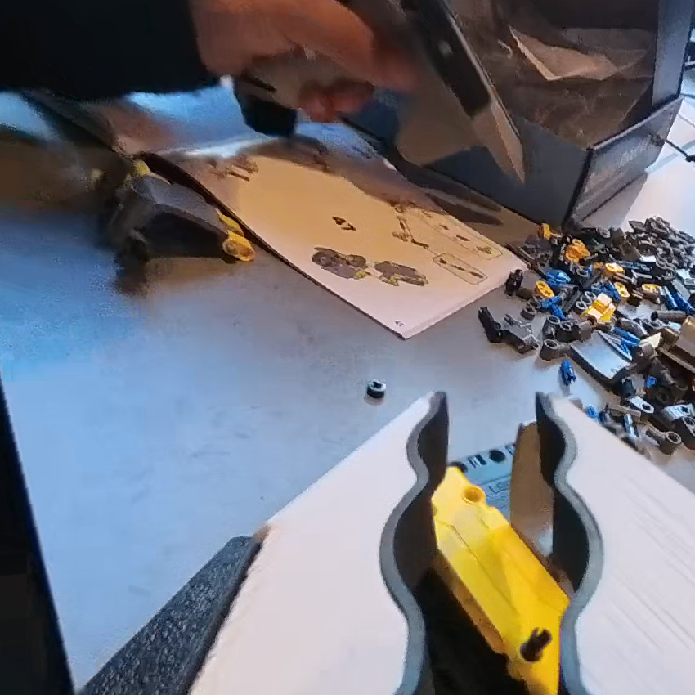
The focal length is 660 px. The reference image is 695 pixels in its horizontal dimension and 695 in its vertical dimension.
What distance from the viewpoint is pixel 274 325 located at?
0.993ft

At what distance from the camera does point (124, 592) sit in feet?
0.627

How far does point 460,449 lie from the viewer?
10.09 inches

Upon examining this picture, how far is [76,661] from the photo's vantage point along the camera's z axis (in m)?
0.174

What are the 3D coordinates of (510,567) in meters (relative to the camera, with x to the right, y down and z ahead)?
(0.043, 0.058, 0.163)

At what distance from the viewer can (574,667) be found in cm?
6.6

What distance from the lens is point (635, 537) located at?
0.084m

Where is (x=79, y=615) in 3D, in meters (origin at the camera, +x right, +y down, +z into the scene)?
(-0.069, 0.072, 0.185)

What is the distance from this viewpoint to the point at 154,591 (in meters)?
0.193

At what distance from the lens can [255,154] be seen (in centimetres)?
40.3

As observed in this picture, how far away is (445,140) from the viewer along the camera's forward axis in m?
0.385
